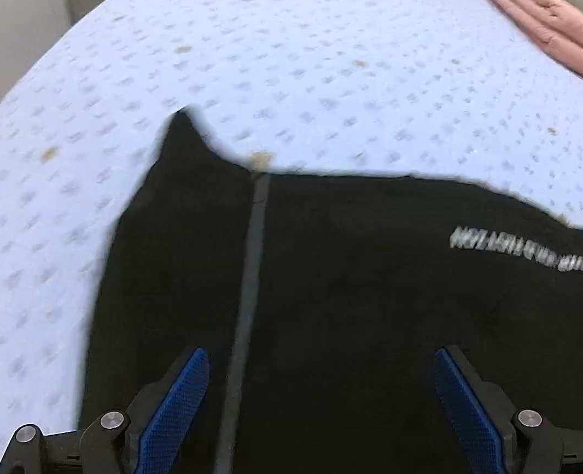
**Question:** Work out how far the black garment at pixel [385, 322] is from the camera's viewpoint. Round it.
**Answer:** The black garment at pixel [385, 322] sits about 20 centimetres away.

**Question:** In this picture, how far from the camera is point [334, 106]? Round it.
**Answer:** 35 centimetres from the camera.

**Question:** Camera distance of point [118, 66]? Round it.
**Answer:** 35 centimetres.

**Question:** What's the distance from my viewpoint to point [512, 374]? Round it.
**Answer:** Depth: 18 centimetres.

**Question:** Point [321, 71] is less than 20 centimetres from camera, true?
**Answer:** nope

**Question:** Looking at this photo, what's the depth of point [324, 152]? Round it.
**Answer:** Roughly 31 centimetres from the viewpoint.

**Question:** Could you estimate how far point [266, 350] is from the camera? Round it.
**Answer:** Looks like 19 centimetres.

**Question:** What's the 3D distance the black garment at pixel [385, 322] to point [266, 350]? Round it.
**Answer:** Somewhere around 8 centimetres.

